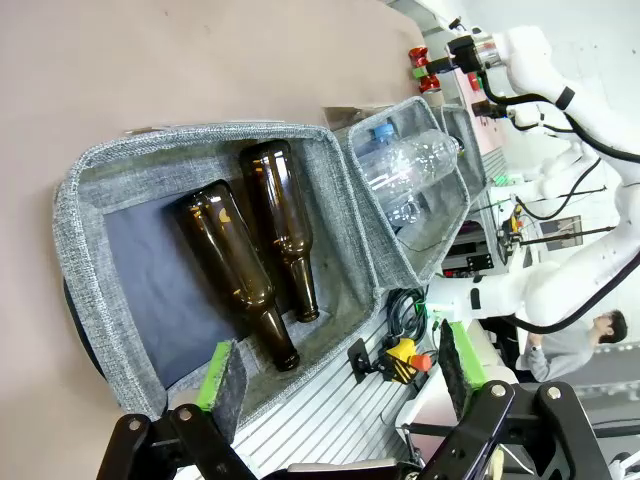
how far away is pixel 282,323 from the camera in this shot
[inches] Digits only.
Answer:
13.8
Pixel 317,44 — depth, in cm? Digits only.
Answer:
52.3
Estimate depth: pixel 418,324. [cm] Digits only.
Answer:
90.3
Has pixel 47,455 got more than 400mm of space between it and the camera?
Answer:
No
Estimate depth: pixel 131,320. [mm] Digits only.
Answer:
266
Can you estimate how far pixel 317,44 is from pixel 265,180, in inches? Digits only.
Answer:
12.6
